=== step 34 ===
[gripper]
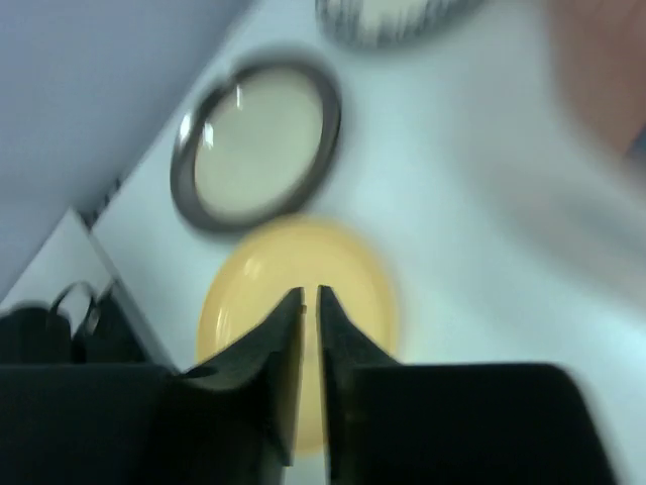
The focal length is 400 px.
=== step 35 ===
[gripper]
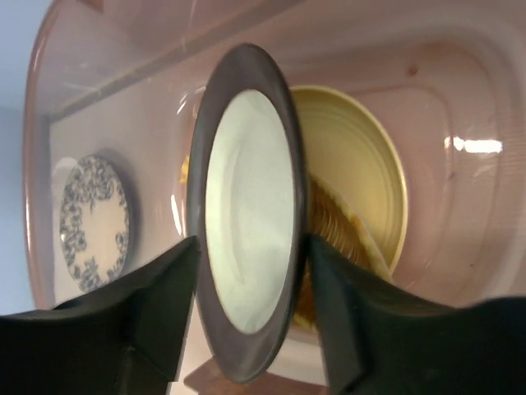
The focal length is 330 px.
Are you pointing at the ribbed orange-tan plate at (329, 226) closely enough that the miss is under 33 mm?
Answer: no
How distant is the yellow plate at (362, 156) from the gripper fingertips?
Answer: 135 mm
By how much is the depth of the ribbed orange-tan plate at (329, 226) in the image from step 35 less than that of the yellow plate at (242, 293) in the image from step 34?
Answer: 196 mm
